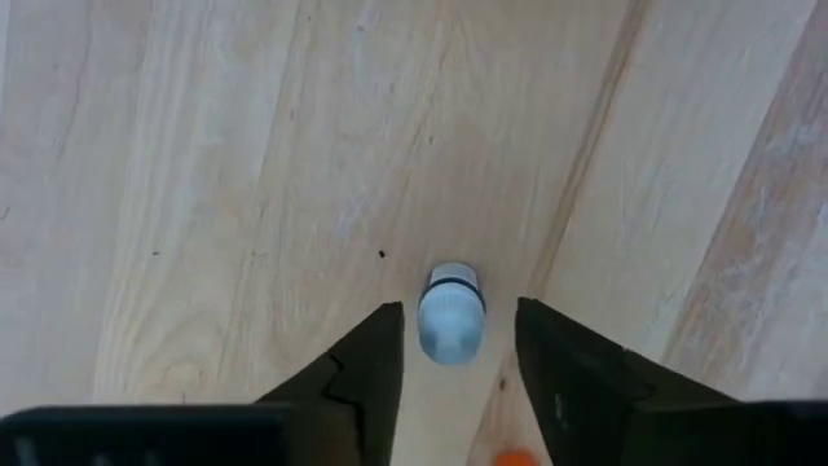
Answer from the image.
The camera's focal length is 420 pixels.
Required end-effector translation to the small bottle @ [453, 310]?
That's 0.1 cm left, 0.2 cm up and 0.3 cm back.
